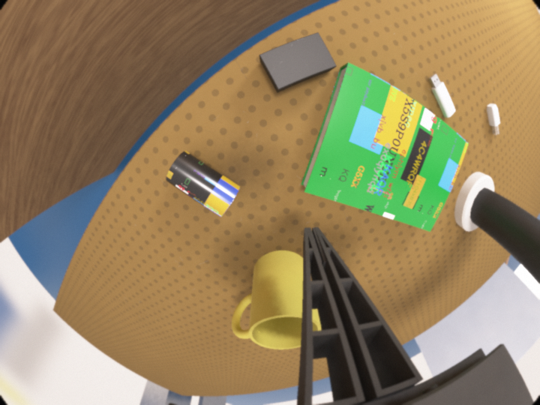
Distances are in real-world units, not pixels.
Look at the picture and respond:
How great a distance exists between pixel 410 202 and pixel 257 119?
17.7 centimetres

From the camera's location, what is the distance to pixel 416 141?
6.23 inches

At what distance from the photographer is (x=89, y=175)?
766mm

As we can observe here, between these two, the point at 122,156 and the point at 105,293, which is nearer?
the point at 105,293

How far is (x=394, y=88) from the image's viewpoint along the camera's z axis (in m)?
0.140

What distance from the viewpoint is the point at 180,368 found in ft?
1.330

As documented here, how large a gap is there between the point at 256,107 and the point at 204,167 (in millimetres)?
70

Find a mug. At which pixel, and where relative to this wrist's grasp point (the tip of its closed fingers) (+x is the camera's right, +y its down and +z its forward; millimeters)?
[275,302], offset (-25, 62, 15)

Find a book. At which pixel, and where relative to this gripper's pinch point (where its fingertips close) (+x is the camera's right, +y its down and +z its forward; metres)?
(383,151), offset (0.074, -0.070, 0.017)

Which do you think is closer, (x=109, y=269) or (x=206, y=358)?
(x=109, y=269)

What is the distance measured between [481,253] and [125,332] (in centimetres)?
81.4

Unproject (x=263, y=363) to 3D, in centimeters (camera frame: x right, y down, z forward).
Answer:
(-1.4, 35.8, 36.1)

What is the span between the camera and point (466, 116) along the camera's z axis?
161mm

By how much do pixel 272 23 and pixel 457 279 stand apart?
3.996 ft

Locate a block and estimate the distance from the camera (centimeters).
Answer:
(297, 61), 13.4 centimeters

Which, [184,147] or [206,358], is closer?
[184,147]

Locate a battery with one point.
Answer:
(202,183)

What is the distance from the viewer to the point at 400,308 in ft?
0.962

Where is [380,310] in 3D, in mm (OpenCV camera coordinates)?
(192, 187, 289)

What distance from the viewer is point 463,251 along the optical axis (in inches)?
9.73

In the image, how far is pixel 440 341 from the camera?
0.750m

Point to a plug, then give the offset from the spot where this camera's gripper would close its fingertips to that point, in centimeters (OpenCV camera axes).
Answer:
(442, 96), offset (15.7, -13.9, 0.1)
